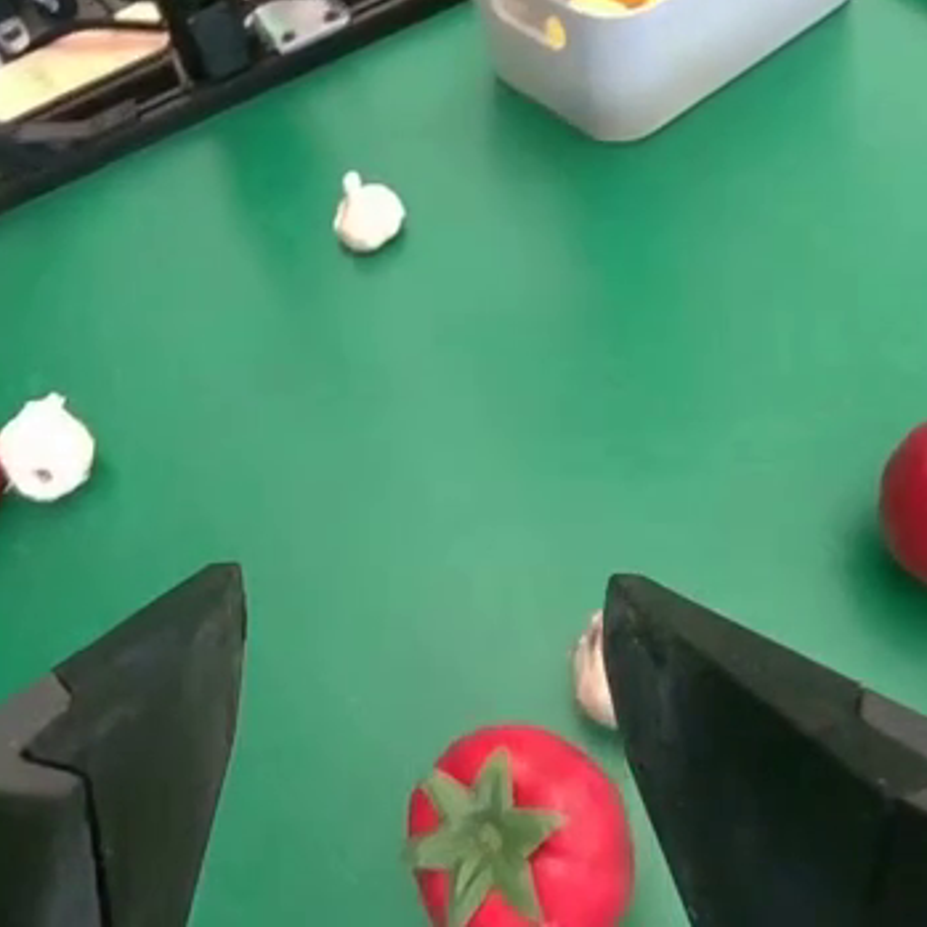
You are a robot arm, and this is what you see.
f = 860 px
Which way along the image's horizontal axis does the white garlic bulb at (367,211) need to go to meet the red fruit at (516,811)? Reply with left or right.

Right.

quick one: in the image, would the red fruit at (516,811) go down or up to get to the white garlic bulb?

Up.

The red fruit at (516,811) is fixed in place. Closer to the camera or farther from it: which way does the white garlic bulb have to go to reach it?

Closer.

